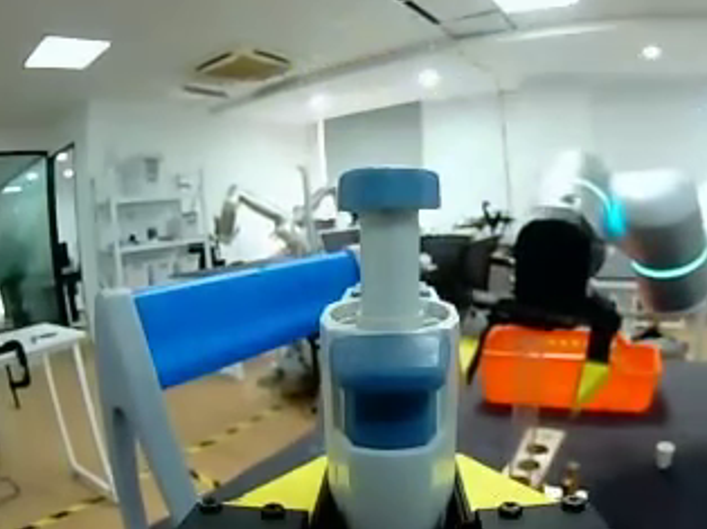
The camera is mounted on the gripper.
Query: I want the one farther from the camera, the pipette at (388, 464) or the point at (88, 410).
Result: the point at (88, 410)
